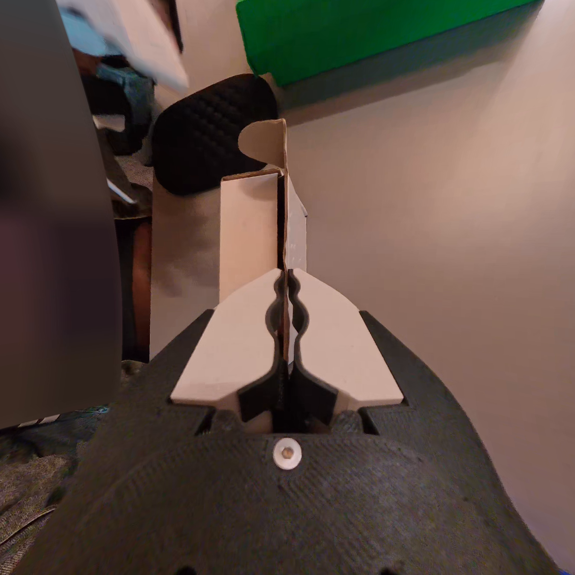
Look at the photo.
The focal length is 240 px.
the depth at pixel <466, 320> (metres)? Leave out the unit.
Answer:
0.232
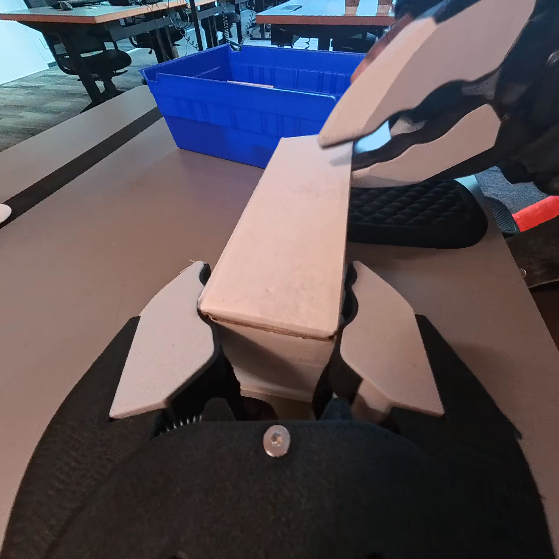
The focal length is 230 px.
the depth at pixel <329, 281> (metres)? Leave out the unit.
Answer:
0.090
